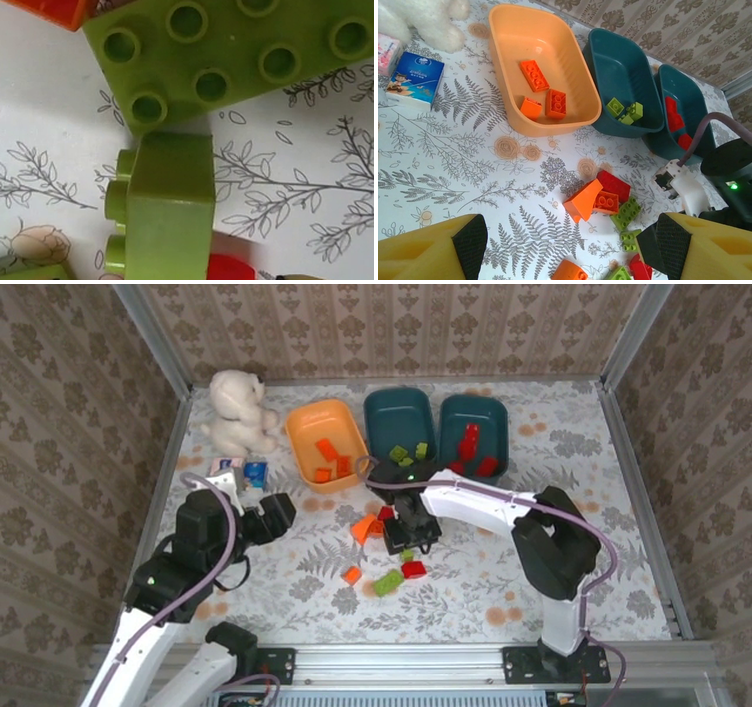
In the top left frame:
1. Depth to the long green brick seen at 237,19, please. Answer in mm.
Depth: 101 mm.
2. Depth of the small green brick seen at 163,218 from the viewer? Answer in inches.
The camera is 3.9 in from the small green brick seen at 163,218.
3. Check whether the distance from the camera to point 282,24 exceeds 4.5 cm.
yep
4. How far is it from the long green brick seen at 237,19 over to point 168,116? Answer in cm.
~2.8 cm
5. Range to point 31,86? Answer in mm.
Roughly 121 mm from the viewpoint.
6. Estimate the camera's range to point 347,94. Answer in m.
The camera is 0.120 m from point 347,94.
